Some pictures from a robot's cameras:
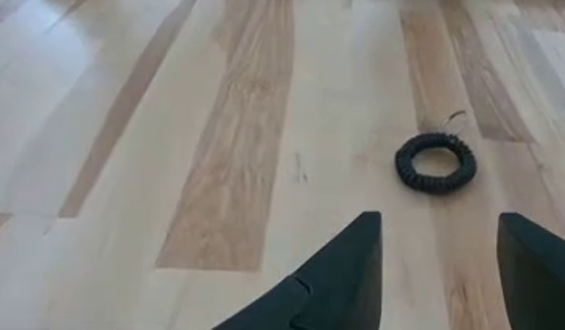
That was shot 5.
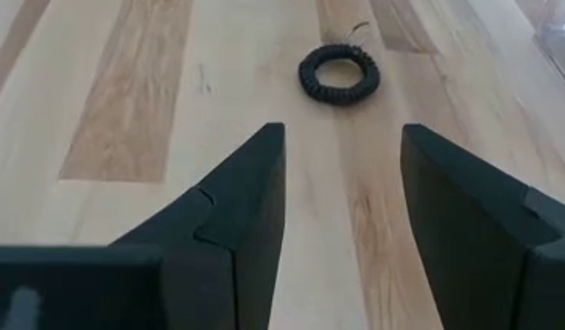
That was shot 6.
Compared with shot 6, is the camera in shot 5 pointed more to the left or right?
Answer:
left
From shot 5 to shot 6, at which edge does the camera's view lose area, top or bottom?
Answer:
top
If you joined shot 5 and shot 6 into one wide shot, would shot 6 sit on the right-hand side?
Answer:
yes
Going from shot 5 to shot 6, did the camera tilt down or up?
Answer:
down
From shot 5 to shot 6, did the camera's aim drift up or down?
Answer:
down
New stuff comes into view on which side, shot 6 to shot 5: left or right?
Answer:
left
